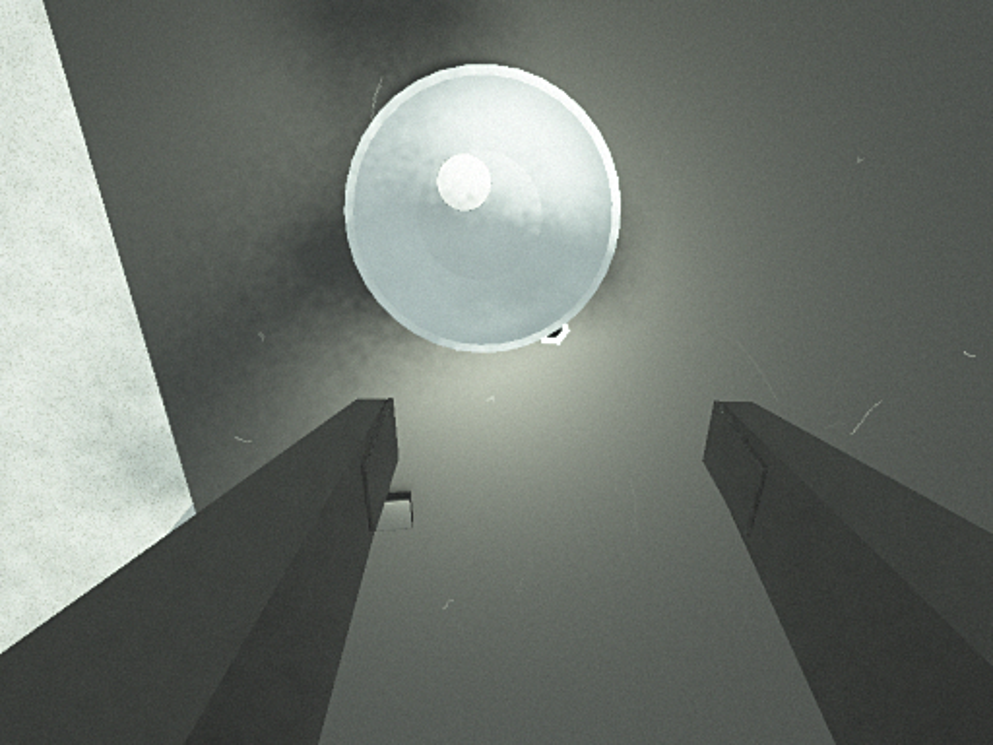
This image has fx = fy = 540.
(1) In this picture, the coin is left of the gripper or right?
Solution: Left.
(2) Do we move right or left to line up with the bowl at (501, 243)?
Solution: Left.
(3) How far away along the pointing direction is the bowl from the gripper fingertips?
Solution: 0.127 meters.
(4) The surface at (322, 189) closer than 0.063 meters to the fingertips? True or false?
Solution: False.
